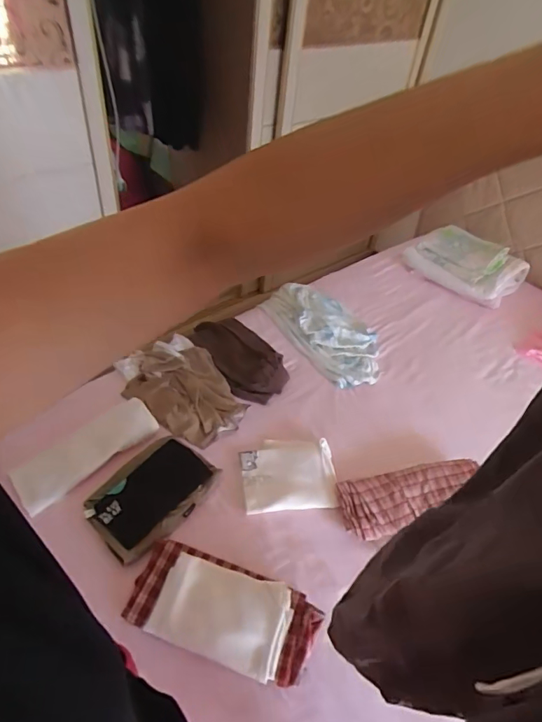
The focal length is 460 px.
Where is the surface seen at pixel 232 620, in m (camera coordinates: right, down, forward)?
(-0.074, 0.496, 0.874)

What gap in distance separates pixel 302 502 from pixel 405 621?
532 millimetres

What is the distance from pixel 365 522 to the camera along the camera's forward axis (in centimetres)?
104.2

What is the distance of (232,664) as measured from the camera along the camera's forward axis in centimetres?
83.0

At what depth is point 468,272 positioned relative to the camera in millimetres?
1681

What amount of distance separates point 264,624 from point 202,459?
1.301 ft

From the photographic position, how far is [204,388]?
1283mm

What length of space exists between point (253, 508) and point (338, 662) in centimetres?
35.1

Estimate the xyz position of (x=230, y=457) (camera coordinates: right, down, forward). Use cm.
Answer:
(-10.2, 24.0, 114.4)

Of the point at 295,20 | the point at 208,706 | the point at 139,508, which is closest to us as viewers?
the point at 208,706

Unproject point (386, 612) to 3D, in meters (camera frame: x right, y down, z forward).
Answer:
(0.146, 0.319, 0.581)

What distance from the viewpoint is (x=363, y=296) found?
65.94 inches

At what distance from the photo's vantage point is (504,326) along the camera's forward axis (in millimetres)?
1628

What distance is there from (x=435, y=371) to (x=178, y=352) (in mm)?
795

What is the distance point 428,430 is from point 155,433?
740 mm

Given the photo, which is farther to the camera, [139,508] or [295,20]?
[295,20]

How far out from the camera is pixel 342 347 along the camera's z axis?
1.472m

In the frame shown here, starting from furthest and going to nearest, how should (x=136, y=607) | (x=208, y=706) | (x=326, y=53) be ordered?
(x=326, y=53) → (x=136, y=607) → (x=208, y=706)

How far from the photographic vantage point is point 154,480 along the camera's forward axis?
1.061 metres

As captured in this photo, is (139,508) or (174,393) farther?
(174,393)

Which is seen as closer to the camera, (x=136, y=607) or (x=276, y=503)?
(x=136, y=607)

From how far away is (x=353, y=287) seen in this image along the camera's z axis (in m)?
1.704

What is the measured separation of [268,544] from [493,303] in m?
1.212
